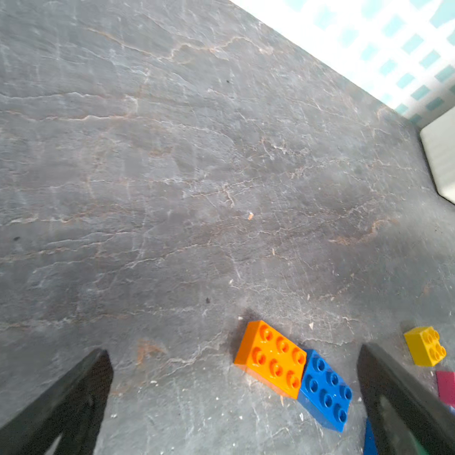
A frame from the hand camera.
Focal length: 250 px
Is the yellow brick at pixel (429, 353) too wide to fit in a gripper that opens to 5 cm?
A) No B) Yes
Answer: A
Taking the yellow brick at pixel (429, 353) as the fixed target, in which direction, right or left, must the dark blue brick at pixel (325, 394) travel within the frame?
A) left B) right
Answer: B
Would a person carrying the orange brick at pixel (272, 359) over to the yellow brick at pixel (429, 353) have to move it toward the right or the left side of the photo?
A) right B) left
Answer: A
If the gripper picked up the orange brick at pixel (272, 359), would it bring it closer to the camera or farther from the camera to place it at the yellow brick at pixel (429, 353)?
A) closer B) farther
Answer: B
